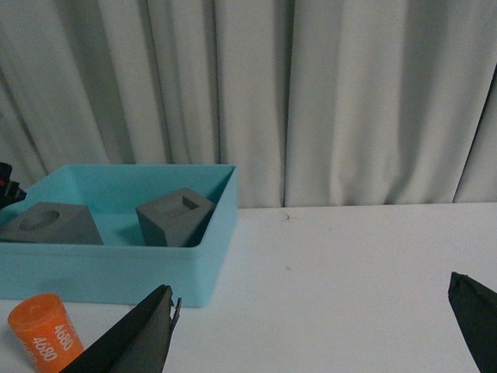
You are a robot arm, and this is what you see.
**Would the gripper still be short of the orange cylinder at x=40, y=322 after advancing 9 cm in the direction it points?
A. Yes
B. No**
A

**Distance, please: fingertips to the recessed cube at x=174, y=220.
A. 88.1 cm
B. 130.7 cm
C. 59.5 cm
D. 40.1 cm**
D

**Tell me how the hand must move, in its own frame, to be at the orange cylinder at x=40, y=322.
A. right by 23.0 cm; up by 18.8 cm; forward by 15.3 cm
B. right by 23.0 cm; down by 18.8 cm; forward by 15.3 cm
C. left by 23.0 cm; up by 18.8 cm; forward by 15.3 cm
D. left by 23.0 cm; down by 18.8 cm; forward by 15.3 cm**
D

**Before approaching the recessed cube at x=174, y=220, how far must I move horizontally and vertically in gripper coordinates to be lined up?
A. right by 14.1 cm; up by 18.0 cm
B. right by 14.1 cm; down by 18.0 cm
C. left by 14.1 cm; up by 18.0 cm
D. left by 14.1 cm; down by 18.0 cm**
D

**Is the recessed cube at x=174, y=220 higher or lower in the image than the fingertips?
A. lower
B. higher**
B

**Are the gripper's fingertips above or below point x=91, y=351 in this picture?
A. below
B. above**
B

